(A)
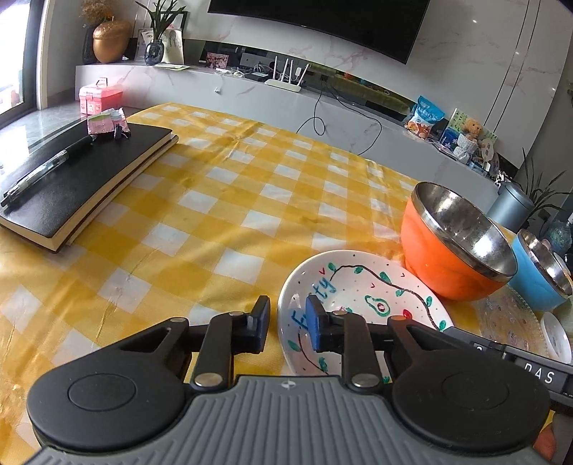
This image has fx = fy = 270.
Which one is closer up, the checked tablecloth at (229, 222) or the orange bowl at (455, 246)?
The orange bowl.
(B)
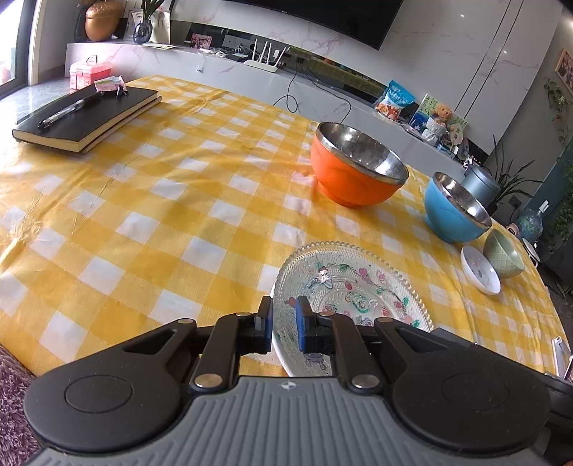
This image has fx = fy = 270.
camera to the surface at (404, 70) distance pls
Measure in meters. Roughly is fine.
~1.30 m.
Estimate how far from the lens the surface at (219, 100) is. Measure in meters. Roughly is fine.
~0.44 m.
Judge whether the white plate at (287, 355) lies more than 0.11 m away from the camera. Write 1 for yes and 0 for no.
1
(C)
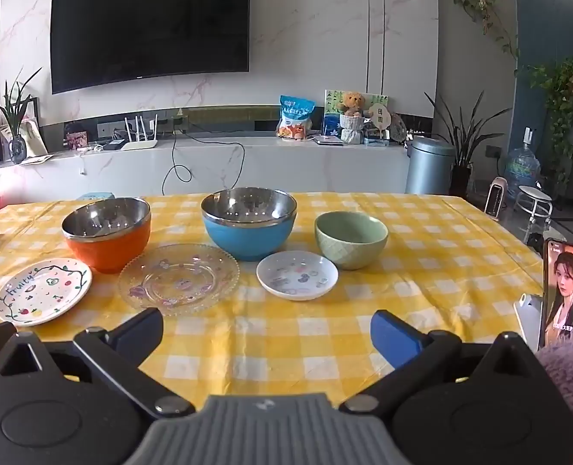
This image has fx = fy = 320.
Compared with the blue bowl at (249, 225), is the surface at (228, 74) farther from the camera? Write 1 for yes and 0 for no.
1
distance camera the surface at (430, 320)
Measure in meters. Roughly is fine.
~0.31 m.
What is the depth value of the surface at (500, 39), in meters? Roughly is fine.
~1.56 m.
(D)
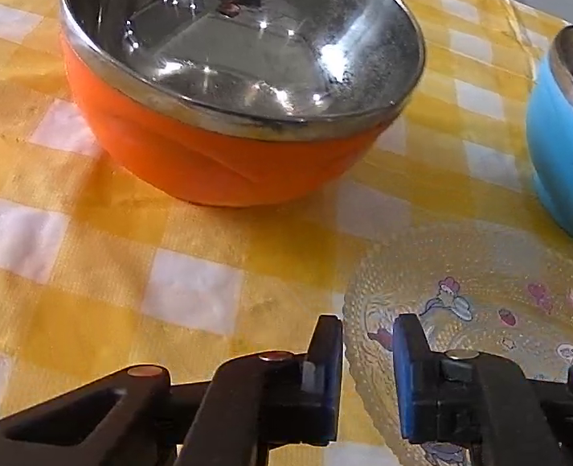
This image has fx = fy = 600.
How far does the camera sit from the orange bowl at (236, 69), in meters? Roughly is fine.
~0.21 m.
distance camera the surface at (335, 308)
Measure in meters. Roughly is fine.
~0.20 m.
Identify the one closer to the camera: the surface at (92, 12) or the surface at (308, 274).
The surface at (92, 12).
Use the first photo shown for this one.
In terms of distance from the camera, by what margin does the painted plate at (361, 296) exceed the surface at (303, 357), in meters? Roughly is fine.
~0.05 m.
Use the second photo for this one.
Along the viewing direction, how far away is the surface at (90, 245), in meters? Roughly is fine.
~0.16 m.
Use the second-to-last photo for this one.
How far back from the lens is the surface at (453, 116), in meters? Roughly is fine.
~1.78 m.
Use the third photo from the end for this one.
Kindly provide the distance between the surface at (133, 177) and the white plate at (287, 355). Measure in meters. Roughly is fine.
~0.21 m.
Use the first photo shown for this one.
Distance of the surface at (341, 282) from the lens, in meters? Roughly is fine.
~0.19 m.
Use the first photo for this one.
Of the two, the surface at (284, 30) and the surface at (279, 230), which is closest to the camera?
The surface at (279, 230).
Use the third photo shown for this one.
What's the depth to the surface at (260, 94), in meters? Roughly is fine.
~1.65 m.
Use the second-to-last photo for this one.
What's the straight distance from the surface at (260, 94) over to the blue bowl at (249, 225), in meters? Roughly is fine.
~1.49 m.
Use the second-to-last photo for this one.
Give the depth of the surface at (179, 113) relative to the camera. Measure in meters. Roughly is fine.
~1.64 m.
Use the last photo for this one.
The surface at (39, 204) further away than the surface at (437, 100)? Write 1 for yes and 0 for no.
0
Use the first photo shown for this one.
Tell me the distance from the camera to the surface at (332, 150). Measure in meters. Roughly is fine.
~0.41 m.
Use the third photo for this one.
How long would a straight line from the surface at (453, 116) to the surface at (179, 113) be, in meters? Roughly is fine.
~1.68 m.
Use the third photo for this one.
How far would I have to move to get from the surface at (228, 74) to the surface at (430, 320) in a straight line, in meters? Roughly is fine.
~1.64 m.
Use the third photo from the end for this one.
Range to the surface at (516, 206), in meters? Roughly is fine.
~1.73 m.
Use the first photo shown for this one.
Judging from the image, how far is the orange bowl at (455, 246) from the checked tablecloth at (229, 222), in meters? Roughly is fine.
~0.17 m.
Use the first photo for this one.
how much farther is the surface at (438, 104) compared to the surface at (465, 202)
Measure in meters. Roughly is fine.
~1.04 m.
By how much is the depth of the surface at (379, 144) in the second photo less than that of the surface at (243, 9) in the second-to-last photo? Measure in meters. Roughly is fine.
1.00 m.
